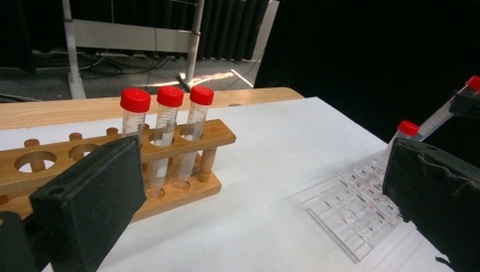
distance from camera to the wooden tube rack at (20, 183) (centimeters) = 16
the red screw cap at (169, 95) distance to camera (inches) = 8
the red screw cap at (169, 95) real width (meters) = 0.02
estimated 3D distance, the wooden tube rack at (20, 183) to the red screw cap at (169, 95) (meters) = 0.11
